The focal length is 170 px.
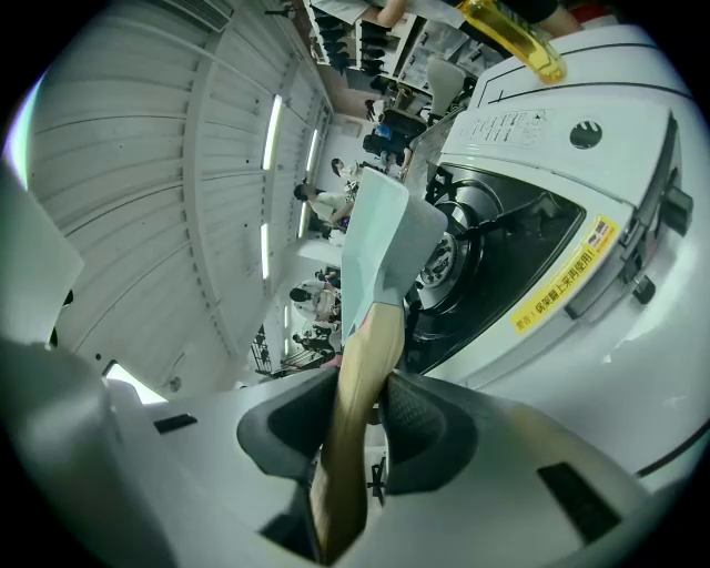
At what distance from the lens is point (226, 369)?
2.867 m

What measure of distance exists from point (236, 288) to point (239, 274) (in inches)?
12.23

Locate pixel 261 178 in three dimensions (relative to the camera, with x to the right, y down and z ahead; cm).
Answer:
(-203.2, -225.7, 283.3)

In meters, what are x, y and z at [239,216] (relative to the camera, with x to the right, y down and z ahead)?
(-2.203, -1.281, 2.562)

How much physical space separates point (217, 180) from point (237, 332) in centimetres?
316.2

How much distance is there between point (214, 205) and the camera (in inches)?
73.25

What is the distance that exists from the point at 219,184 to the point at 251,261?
196.7 cm

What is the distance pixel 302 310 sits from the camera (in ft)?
7.851

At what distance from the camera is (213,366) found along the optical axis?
245.4 cm

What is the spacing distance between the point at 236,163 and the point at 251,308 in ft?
10.944

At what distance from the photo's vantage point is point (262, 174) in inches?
111.14

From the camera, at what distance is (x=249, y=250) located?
3255 millimetres

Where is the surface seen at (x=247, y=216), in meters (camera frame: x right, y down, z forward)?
(-2.223, -1.396, 2.853)

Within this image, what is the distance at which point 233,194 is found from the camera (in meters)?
2.204

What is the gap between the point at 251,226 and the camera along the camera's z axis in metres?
3.103

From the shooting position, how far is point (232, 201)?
2.233m
